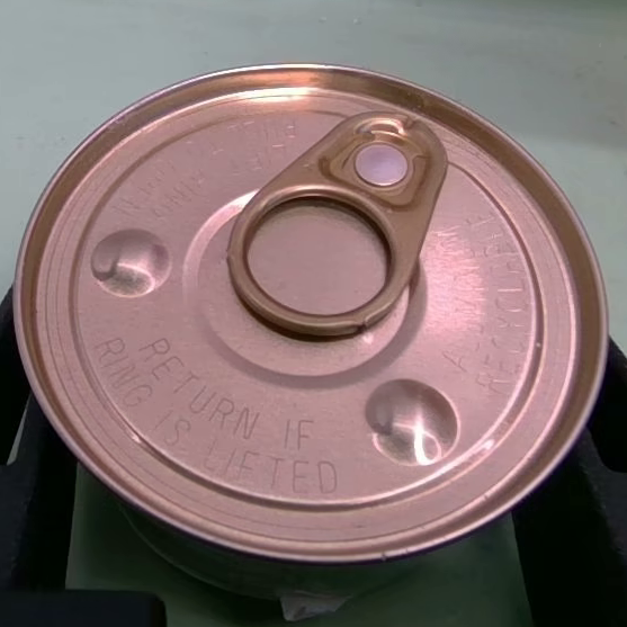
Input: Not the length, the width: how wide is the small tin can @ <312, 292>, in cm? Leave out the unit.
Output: 6.8
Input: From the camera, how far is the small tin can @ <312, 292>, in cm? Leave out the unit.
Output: 8.3
